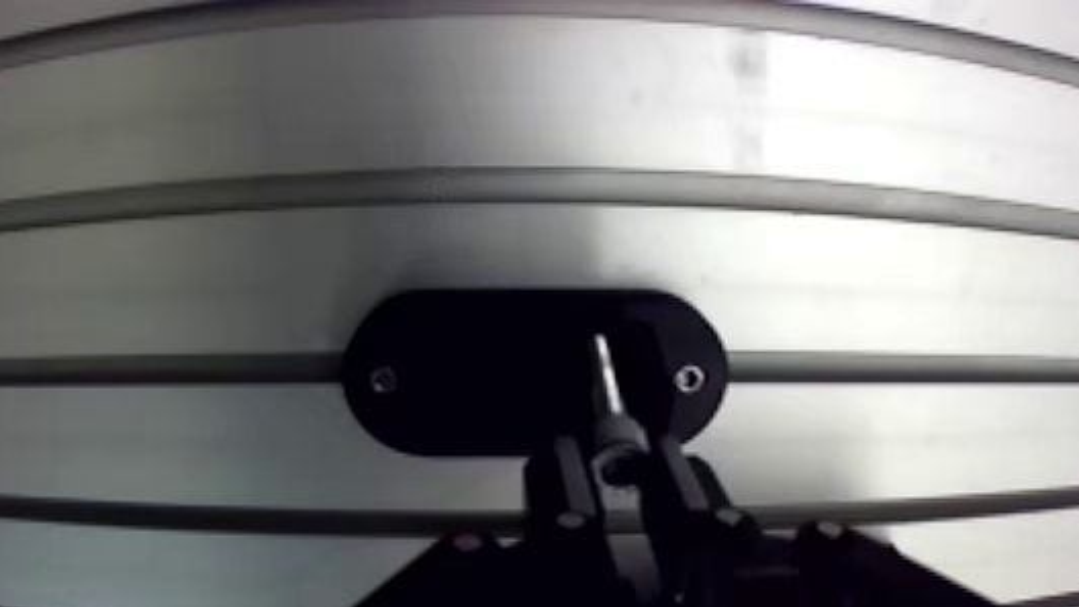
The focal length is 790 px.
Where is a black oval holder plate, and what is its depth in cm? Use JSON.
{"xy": [450, 379], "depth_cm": 20.8}
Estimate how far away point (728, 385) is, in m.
0.219
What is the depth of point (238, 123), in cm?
19.5
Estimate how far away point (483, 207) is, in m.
0.203
